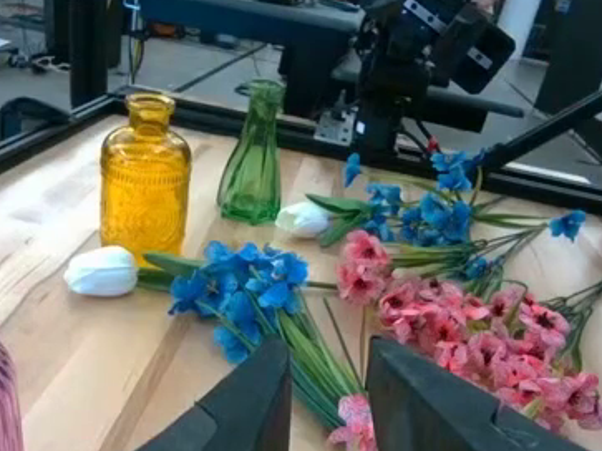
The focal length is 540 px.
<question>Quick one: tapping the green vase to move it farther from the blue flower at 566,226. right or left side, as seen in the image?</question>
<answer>Right.</answer>
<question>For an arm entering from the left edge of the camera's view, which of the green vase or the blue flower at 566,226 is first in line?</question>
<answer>The green vase.</answer>
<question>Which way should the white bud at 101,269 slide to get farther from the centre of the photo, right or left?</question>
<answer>Left.</answer>
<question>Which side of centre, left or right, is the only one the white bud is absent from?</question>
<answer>Right.</answer>
